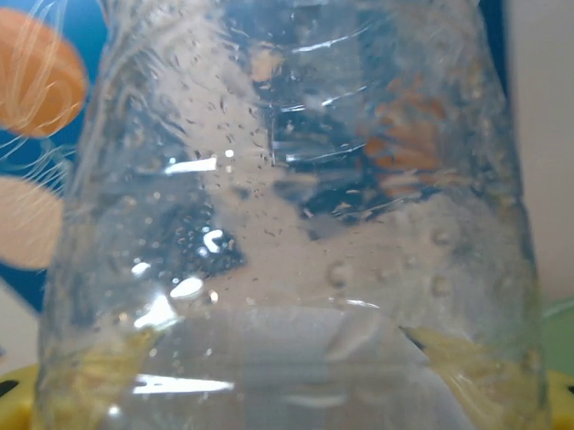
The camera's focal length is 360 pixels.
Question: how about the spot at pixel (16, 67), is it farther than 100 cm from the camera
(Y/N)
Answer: N

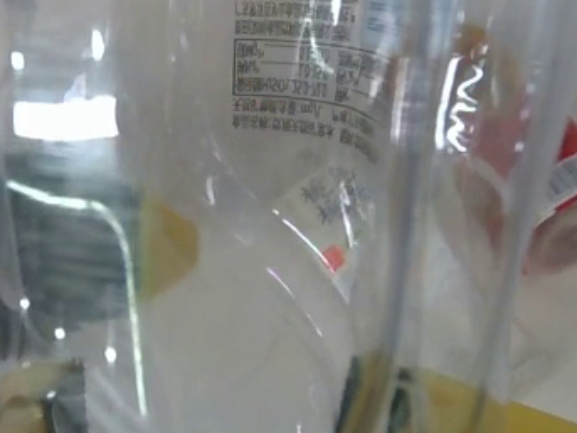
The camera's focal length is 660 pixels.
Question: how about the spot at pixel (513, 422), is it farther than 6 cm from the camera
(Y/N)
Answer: Y

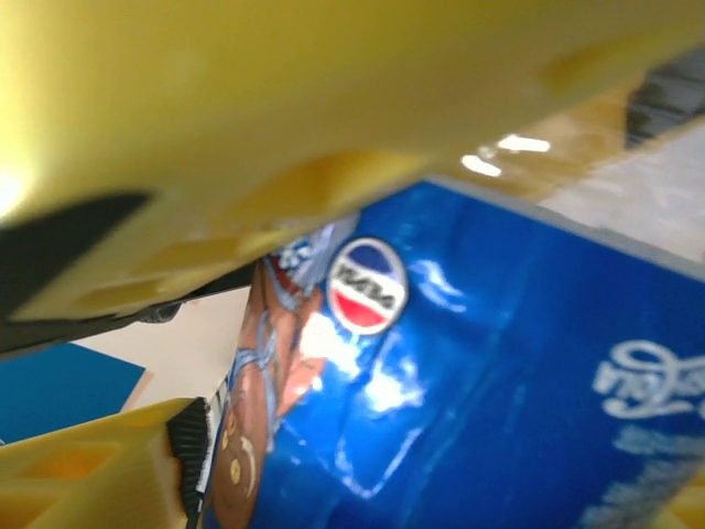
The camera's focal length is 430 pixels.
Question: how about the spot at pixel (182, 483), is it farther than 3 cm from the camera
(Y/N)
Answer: Y

